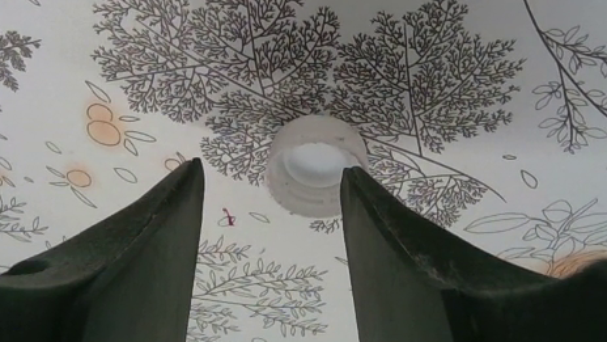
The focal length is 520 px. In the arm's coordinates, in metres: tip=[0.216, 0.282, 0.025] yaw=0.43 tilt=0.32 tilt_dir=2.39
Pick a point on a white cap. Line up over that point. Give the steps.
White cap: at (314, 148)
Going straight down, the gripper lands at: (276, 148)
Offset right in the image ~ 0.012 m
Offset up in the image ~ -0.001 m
Image right, in the arm's axes = (cos(yaw), sin(yaw)) = (cos(0.43), sin(0.43)) = (0.909, 0.417)
Image up, in the arm's axes = (-sin(yaw), cos(yaw)) = (-0.417, 0.909)
Move = offset right * image right + offset up * image up = 0.012 * (0.909, 0.417) + (-0.001) * (-0.417, 0.909) = (0.011, 0.004) m
Target = tip + move = (0.216, 0.282) + (0.011, 0.004) = (0.227, 0.286) m
Distance to move = sqrt(0.011**2 + 0.004**2) = 0.012 m
Lined up before the move (within 0.02 m)? 0.012 < 0.02, so yes
